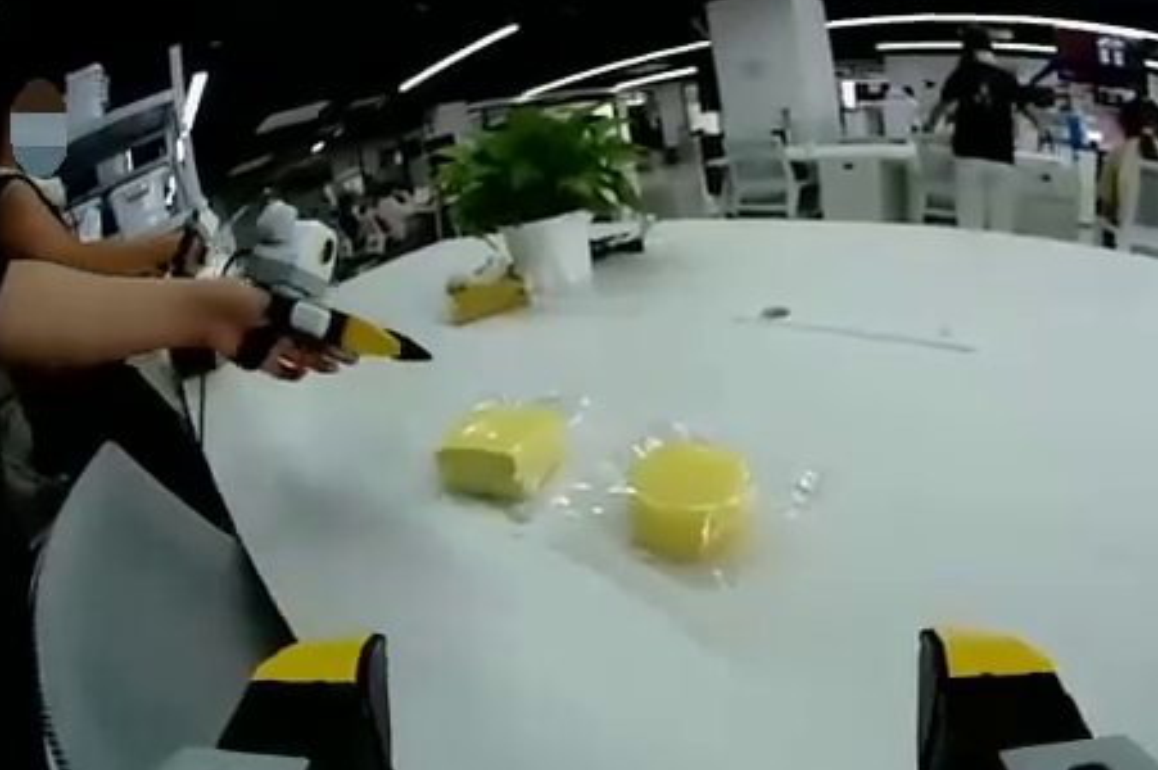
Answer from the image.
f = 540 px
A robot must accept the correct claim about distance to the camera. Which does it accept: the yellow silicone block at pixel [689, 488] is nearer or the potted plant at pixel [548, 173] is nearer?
The yellow silicone block is nearer
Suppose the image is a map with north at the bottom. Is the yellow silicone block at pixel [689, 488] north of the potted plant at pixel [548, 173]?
Yes
